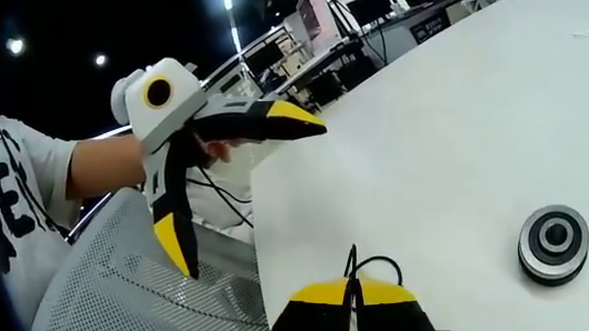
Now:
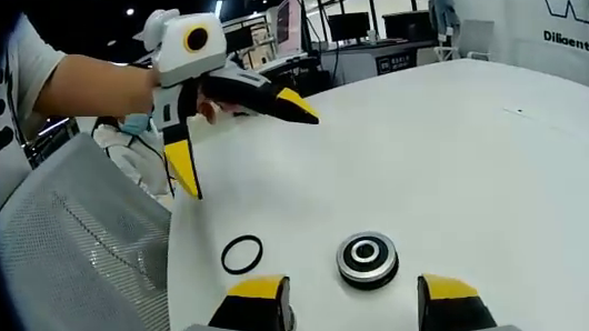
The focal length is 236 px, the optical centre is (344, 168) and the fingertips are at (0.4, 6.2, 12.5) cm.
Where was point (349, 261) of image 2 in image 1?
[537, 250]
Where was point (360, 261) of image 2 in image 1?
[551, 250]
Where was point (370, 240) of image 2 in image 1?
[560, 218]
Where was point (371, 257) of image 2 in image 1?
[565, 244]
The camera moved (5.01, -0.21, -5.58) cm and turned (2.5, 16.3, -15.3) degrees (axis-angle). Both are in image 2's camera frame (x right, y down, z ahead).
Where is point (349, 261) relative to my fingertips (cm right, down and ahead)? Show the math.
In image 1: (537, 250)
Lens distortion: too large to triangulate
Depth by eye: about 15.2 cm
Right of the camera: about 0.4 cm
Down from the camera: about 6.4 cm
From the fingertips = (right, down, depth) - fingertips = (0.4, 6.4, 15.2) - (0.4, 6.2, 12.5) = (0.0, 0.2, 2.7) cm
Would the fingertips close on that exact spot? no
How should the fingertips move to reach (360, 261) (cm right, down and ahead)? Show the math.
In image 1: (551, 250)
Lens distortion: too large to triangulate
Depth by eye: about 14.7 cm
Right of the camera: about 1.1 cm
Down from the camera: about 6.2 cm
From the fingertips = (right, down, depth) - fingertips = (1.1, 6.2, 14.7) - (0.4, 6.2, 12.5) = (0.7, 0.0, 2.2) cm
Would the fingertips close on that exact spot? no
